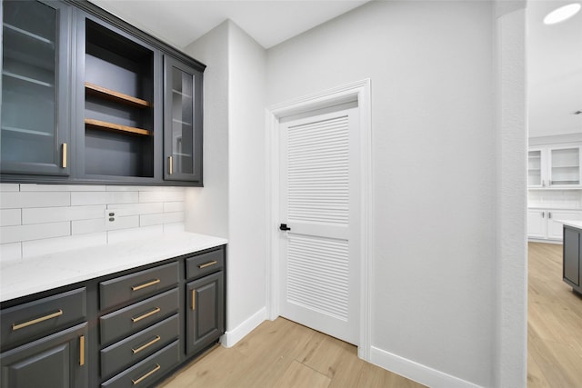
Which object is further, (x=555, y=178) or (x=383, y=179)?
(x=555, y=178)

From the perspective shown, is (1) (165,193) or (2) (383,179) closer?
(2) (383,179)

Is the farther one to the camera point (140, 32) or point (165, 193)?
point (165, 193)

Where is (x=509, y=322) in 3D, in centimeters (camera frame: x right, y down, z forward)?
(117, 68, 118)

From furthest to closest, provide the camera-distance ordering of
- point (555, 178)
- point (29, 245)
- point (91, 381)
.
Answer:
1. point (555, 178)
2. point (29, 245)
3. point (91, 381)

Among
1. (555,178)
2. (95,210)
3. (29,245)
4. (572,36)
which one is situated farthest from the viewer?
(555,178)

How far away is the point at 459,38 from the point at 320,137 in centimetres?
111

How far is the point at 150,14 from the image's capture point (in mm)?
1799

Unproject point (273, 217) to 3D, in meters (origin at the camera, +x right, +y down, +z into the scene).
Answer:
(-0.18, 0.24, 2.23)

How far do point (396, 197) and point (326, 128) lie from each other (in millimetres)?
849

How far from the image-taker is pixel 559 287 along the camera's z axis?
290 centimetres

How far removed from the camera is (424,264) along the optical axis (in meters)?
1.49

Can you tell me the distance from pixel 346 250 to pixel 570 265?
3188 mm

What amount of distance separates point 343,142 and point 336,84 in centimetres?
48

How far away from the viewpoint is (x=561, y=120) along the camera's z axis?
4.39 meters

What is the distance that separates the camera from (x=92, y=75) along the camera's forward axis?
167 centimetres

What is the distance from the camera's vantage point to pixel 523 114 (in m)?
1.15

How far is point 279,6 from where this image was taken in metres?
1.74

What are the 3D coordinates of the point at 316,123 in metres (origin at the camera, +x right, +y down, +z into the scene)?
(0.23, -0.66, 2.04)

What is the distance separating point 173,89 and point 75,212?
1163 mm

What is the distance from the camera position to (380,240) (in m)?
1.63

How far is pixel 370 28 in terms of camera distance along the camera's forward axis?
1.69 m

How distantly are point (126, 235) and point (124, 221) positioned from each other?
123 mm
